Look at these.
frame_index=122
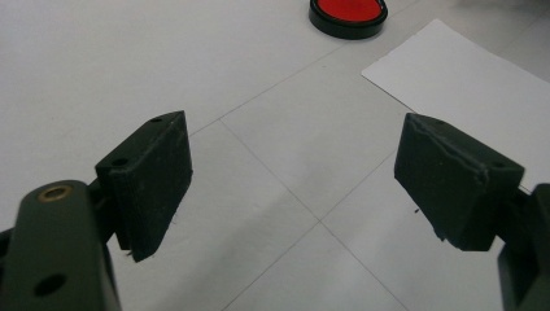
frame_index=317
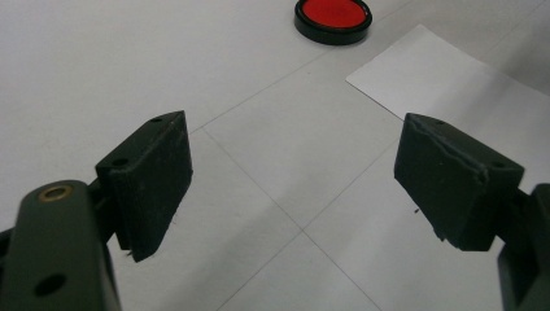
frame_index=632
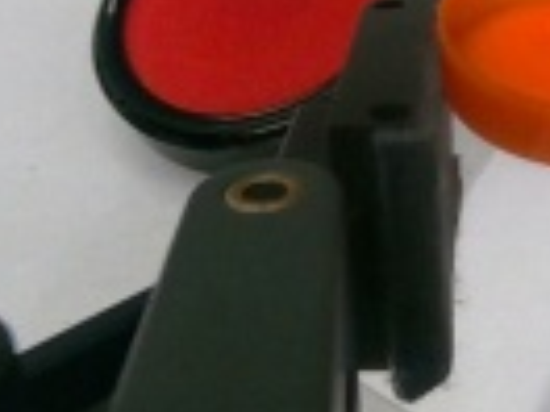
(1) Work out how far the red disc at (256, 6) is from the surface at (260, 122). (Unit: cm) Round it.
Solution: ~3 centimetres
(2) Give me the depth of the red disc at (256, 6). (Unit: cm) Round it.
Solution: ~19 centimetres
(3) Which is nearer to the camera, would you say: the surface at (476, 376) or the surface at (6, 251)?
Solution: the surface at (476, 376)
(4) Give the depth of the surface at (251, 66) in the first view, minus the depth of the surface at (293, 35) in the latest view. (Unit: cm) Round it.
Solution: 4 centimetres
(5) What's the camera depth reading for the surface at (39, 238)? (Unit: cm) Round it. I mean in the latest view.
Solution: ~19 centimetres
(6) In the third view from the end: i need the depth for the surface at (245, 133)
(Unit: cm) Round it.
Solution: ~18 centimetres
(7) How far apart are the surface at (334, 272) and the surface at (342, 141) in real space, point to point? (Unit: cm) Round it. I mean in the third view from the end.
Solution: ~8 centimetres
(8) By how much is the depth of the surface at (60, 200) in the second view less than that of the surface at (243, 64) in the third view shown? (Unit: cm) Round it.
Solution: 12 centimetres
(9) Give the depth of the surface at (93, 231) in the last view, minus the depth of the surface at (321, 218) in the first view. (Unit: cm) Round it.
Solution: 4 centimetres
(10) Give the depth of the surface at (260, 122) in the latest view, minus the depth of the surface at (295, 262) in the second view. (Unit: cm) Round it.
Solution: 3 centimetres
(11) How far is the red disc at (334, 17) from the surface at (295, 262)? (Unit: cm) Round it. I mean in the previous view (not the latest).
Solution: ~21 centimetres
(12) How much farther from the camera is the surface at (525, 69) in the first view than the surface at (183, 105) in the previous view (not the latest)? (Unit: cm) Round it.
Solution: 4 centimetres
